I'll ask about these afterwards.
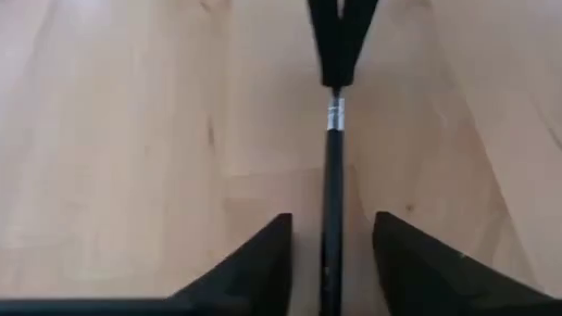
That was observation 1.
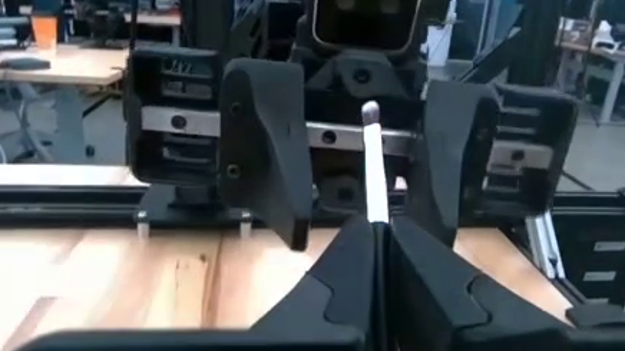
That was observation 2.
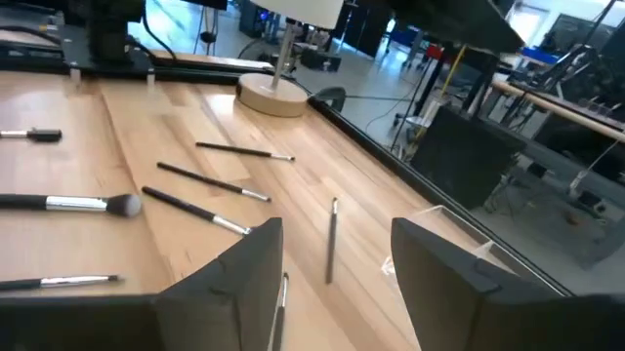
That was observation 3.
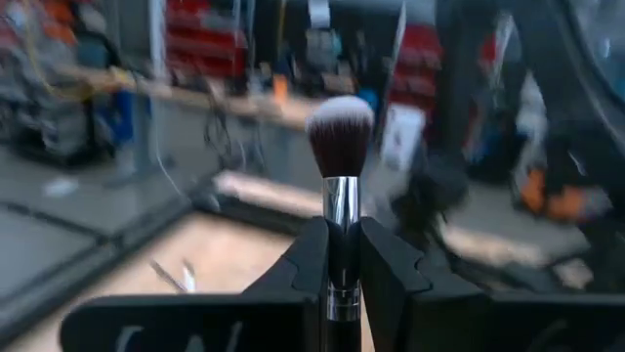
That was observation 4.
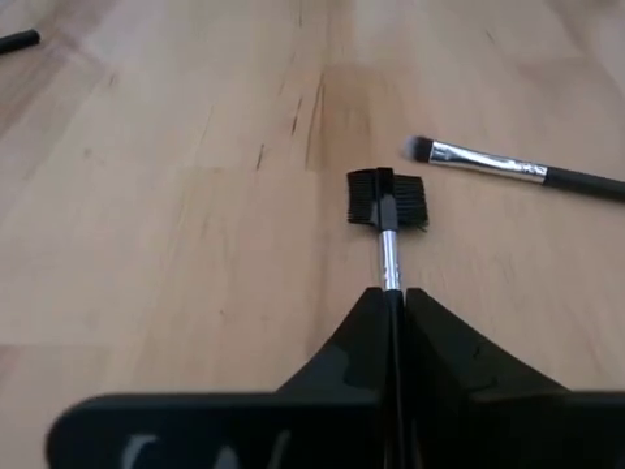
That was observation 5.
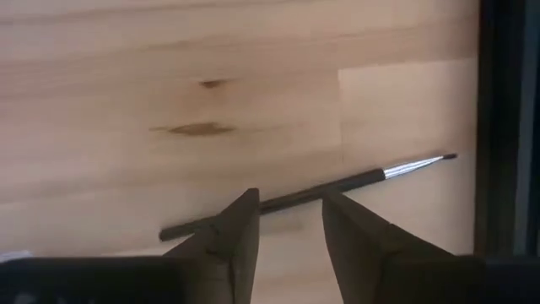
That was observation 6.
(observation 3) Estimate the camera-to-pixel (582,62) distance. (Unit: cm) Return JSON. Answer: {"estimate_cm": 243.0}
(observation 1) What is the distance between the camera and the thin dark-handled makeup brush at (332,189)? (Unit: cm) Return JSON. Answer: {"estimate_cm": 10.0}
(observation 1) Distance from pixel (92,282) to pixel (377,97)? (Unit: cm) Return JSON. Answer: {"estimate_cm": 10.6}
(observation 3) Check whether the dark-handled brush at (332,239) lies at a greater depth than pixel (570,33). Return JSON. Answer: {"estimate": false}
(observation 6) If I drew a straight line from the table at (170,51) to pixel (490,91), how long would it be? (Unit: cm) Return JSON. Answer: {"estimate_cm": 14.5}
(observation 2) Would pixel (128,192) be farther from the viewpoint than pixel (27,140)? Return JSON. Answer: {"estimate": false}
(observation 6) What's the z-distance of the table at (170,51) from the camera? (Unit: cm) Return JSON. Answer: {"estimate_cm": 11.2}
